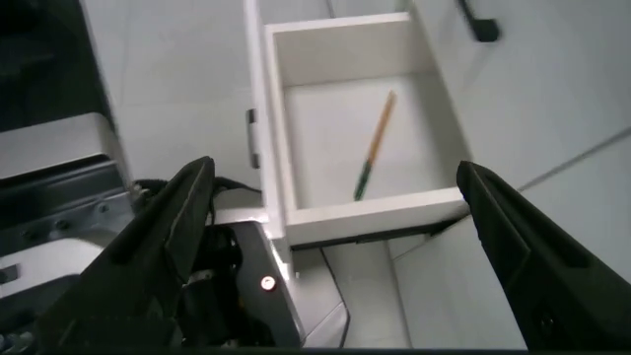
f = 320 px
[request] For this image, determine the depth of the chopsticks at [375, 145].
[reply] ~57.6 centimeters.
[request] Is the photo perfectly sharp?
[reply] No, the photo looks somewhat soft and blurry.
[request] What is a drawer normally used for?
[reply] A drawer is normally used for storing things.
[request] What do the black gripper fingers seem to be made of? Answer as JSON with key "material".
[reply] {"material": "plastic or rubber"}
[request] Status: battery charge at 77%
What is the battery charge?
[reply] The battery charge is 77%.
